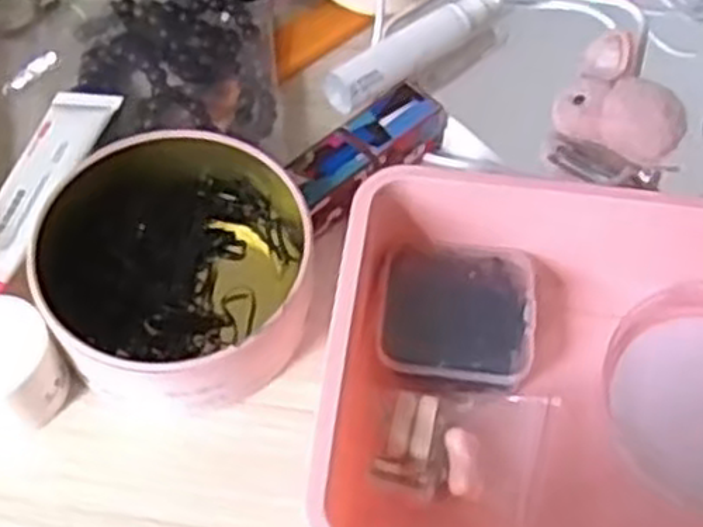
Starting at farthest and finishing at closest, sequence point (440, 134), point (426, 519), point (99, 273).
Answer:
point (440, 134)
point (99, 273)
point (426, 519)

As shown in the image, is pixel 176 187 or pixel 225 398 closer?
pixel 225 398

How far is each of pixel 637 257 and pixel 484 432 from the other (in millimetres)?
95

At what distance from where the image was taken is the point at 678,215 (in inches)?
14.31

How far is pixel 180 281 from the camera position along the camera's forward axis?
36.1 centimetres

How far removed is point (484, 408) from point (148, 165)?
0.156 m

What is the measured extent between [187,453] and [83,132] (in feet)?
0.438

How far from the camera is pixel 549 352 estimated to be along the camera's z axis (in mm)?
359

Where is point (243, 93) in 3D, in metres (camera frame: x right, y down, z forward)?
(-0.045, -0.071, 0.405)

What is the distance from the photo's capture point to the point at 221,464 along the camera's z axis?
327 millimetres

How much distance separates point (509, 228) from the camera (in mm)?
364

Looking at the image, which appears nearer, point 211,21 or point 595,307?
point 595,307

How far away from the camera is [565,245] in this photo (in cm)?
36.9

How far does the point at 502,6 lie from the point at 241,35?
0.380ft

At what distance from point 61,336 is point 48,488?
0.052 metres

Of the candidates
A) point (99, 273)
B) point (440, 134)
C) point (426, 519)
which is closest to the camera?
point (426, 519)

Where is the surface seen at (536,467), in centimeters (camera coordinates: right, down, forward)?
(6.1, 6.7, 32.0)

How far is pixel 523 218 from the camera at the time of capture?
36.6 cm

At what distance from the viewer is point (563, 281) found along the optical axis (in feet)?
1.223

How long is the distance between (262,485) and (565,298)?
0.136 metres

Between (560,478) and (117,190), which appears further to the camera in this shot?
(117,190)

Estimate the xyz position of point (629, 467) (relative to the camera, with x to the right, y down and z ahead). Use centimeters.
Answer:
(9.4, 6.9, 33.0)

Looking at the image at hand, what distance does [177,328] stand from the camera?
354 mm
